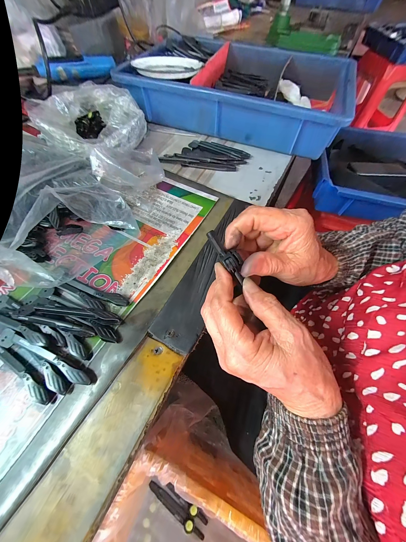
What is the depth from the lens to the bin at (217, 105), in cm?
42.2
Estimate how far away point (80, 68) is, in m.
0.430
